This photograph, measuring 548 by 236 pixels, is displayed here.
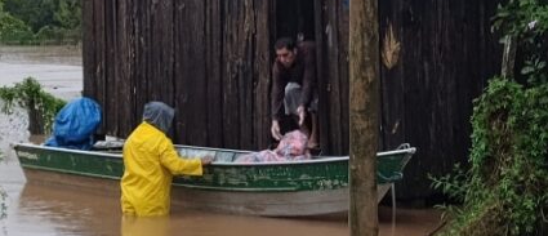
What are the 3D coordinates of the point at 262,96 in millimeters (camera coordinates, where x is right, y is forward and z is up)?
(-137, 13746, 257)

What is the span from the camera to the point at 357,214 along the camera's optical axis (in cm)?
689

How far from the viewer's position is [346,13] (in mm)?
12581

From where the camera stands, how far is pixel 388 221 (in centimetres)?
1247

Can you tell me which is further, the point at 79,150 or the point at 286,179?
the point at 79,150

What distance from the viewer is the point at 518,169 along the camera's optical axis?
1022 centimetres

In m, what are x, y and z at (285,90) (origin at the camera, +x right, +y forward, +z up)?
(0.13, 13.35, 0.31)

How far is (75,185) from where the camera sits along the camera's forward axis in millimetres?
14599

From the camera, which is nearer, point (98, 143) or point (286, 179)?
point (286, 179)

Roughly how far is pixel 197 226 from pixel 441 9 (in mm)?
3567

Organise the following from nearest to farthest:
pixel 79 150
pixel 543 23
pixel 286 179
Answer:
pixel 543 23, pixel 286 179, pixel 79 150

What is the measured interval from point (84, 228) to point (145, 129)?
1234mm

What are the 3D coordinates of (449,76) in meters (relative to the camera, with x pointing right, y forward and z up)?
(1.93, 12.97, 0.46)

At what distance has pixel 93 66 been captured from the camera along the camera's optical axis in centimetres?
1629

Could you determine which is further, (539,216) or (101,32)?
(101,32)

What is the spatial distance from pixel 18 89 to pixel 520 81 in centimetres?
649

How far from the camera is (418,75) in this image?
1271 cm

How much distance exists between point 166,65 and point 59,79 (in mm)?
18776

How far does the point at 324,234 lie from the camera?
11845mm

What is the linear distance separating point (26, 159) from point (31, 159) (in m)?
0.14

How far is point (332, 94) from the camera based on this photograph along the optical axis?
12.9 metres

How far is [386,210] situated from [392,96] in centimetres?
128

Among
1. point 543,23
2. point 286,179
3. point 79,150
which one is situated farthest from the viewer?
point 79,150
